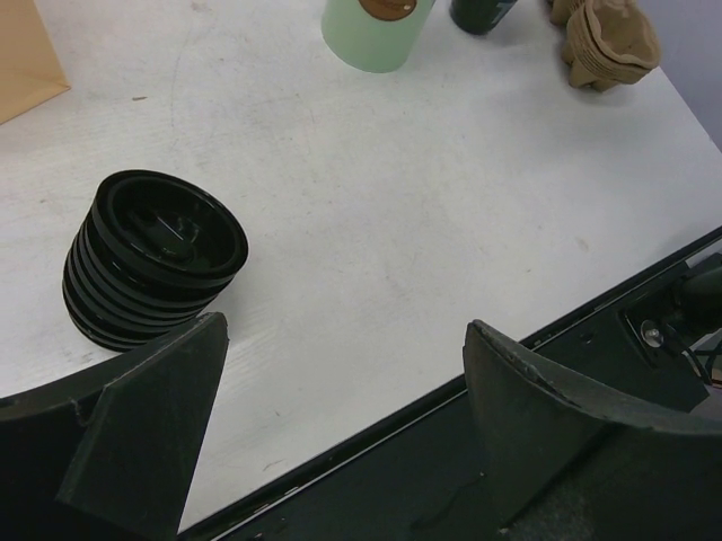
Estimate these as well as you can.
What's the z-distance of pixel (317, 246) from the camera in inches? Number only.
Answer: 16
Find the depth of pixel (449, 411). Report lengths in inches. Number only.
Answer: 15
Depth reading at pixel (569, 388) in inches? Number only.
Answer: 3
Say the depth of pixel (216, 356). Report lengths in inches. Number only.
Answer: 6
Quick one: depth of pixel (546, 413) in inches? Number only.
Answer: 3
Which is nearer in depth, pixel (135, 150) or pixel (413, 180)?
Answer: pixel (135, 150)
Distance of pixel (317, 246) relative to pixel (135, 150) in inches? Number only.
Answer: 7
